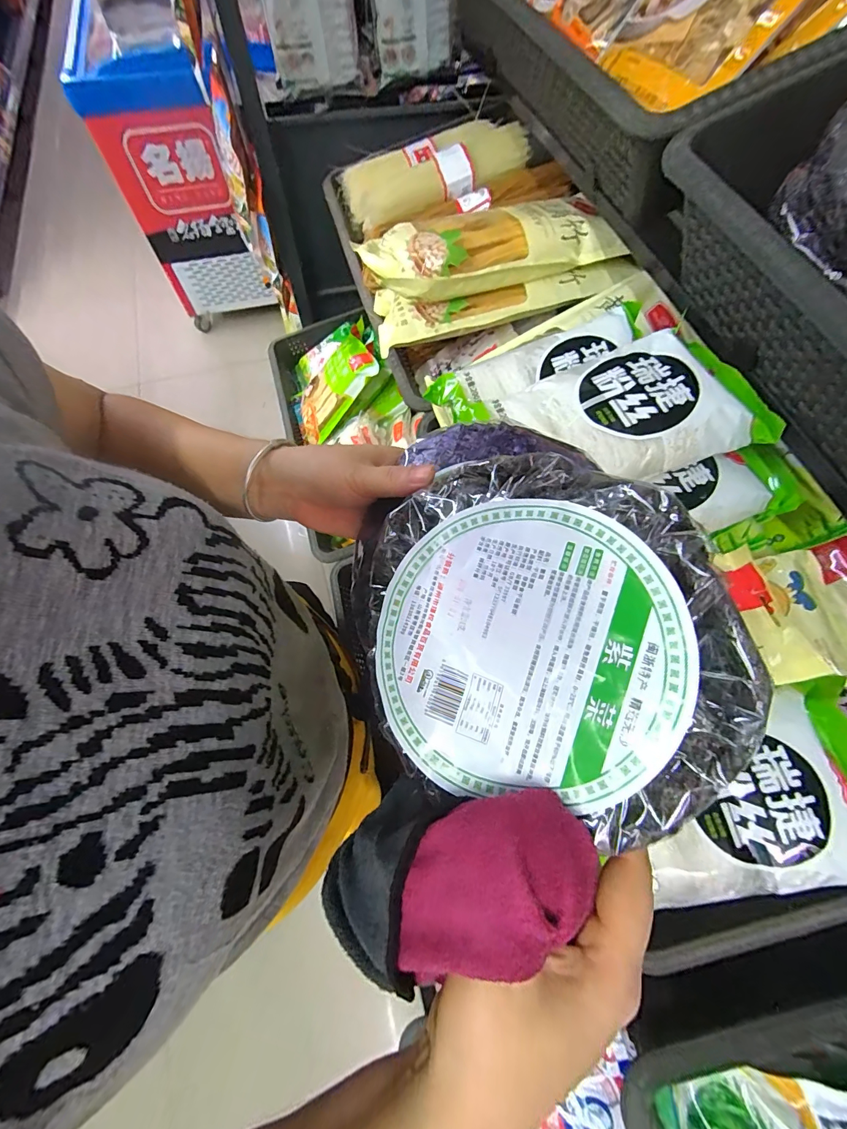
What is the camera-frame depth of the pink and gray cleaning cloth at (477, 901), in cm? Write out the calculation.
Opposite edges: (321, 887), (597, 887)
Physical size across the line of sight: about 13.0 cm
Size in the image = 597 - 321 = 276 px
Focal length: about 400 px
Distance = focal length * physical size / size in the image = 400 * 13.0 / 276 = 18.8 cm
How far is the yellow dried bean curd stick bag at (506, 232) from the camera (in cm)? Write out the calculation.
Opposite edges: (358, 259), (609, 227)
Physical size across the line of sight: about 31.4 cm
Size in the image = sqrt((609 - 358)^2 + (259 - 227)^2) = 253 px
Distance = focal length * physical size / size in the image = 400 * 31.4 / 253 = 49.6 cm
